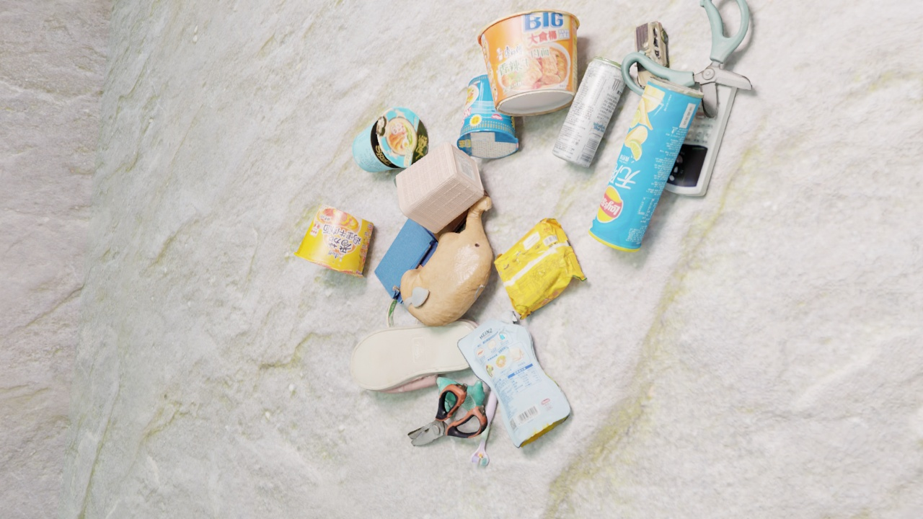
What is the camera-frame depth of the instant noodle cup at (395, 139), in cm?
121.5
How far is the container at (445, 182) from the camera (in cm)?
105.6
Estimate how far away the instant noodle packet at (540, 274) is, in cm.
97.2
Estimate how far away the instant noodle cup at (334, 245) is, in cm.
126.1
